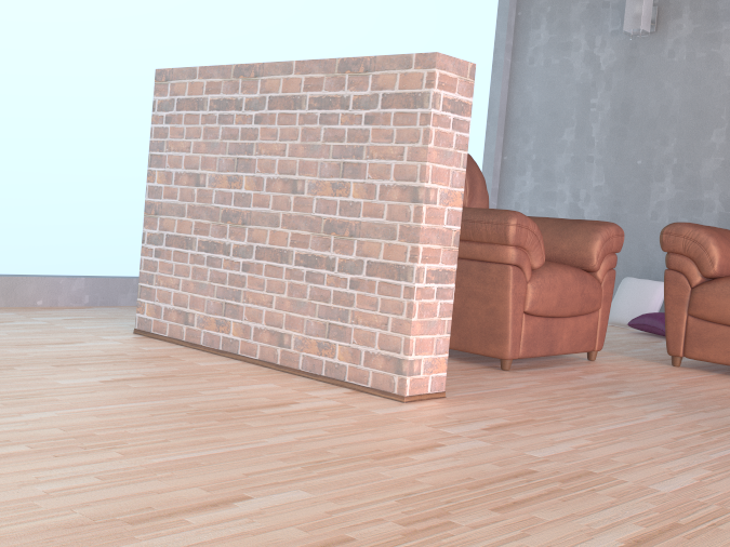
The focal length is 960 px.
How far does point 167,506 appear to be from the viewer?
1.73 meters

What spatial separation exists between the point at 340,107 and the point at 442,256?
0.60m

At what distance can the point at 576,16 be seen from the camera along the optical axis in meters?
6.65

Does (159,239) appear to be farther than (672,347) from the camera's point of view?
No

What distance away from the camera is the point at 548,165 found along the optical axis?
6.78 metres

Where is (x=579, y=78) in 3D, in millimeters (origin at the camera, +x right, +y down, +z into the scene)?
(1480, -1350, 6630)

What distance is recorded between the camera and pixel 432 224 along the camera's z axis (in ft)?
9.56

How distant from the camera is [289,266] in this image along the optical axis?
325cm

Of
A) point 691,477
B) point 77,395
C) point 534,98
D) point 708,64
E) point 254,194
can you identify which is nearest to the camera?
point 691,477

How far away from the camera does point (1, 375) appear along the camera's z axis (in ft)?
9.04

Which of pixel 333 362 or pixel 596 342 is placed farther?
pixel 596 342

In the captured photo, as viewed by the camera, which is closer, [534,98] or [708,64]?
[708,64]

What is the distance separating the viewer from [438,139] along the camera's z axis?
9.50 feet

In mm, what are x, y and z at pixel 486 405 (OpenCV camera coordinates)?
(375, 410, 2980)

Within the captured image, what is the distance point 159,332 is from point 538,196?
3787mm

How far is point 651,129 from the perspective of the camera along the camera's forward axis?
6.27 m

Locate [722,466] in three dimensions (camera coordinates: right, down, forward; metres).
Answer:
(0.91, 0.49, 2.45)

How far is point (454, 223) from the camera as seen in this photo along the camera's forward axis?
3.00 m

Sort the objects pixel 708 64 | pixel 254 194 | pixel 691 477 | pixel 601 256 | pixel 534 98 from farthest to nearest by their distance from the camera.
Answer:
pixel 534 98, pixel 708 64, pixel 601 256, pixel 254 194, pixel 691 477

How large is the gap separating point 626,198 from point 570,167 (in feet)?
1.59

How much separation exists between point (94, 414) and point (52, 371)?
1.91 feet

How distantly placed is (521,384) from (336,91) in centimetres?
124

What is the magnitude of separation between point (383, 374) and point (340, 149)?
0.74m
